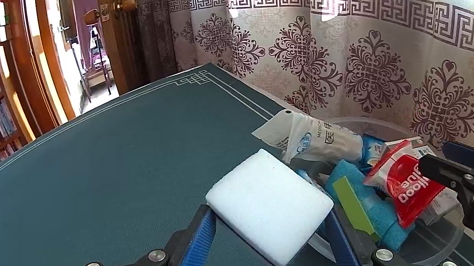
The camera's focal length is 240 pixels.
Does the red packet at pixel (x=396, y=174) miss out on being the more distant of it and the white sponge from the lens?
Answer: no
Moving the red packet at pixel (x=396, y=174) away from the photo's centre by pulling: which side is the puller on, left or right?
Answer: right
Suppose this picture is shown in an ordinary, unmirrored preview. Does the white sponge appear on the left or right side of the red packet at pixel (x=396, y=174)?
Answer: left
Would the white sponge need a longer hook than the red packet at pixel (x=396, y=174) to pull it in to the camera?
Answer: no
